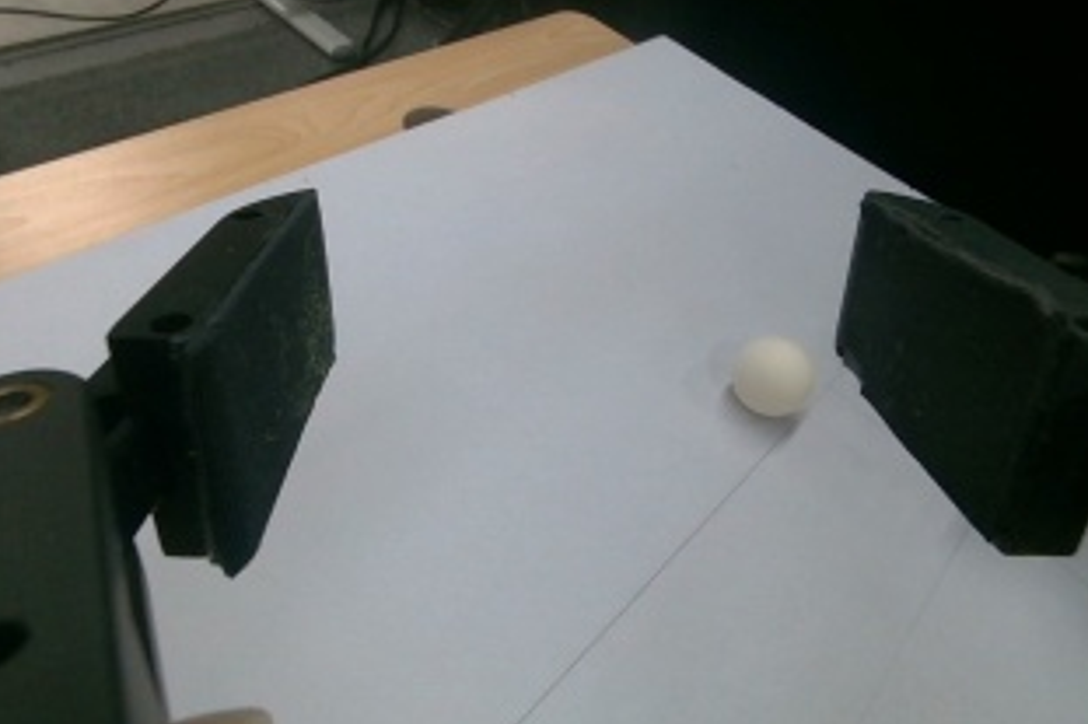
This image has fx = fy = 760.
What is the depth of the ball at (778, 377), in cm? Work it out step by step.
Real size: about 4.3 cm
Edges: (732, 377), (816, 377)
Size in the image = 816 - 732 = 84 px
Depth = focal length * real size / size in the image = 760 * 4.3 / 84 = 38.9 cm
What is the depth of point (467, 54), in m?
0.637
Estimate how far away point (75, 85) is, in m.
1.574
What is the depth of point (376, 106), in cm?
55.5
